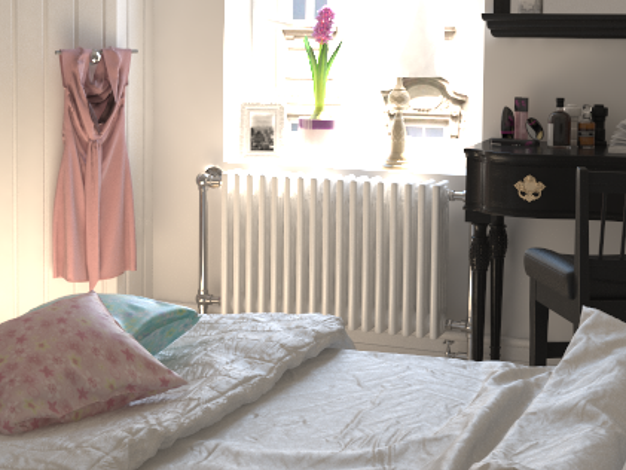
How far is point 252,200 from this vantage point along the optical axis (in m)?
4.61

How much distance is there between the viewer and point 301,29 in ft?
16.0

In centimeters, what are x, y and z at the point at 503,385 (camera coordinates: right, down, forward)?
(37, 29, 264)

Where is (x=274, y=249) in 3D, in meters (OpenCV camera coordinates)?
(-0.14, 0.05, 4.60)

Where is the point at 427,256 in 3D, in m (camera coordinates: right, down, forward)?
(0.38, 0.07, 4.46)

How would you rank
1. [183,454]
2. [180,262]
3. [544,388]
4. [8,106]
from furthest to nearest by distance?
[180,262], [8,106], [544,388], [183,454]

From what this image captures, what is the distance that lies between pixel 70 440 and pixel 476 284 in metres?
2.24

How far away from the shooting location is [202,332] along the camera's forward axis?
9.74 ft

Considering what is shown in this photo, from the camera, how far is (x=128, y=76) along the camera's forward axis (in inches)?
184

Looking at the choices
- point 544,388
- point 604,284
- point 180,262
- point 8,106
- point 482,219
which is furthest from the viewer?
point 180,262

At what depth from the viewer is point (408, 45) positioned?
4442 millimetres

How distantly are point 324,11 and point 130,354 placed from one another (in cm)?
248

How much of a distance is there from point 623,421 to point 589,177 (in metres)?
1.10

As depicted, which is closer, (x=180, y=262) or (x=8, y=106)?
(x=8, y=106)

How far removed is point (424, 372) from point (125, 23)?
7.38 feet

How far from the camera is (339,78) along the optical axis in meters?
4.86

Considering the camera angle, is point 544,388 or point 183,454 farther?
point 544,388

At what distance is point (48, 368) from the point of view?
2341 mm

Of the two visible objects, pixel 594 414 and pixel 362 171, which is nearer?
pixel 594 414

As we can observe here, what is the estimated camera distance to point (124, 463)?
6.90 feet

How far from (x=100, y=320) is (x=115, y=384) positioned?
0.15 metres

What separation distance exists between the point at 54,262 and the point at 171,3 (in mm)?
1051

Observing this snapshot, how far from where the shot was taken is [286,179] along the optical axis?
4.55 meters
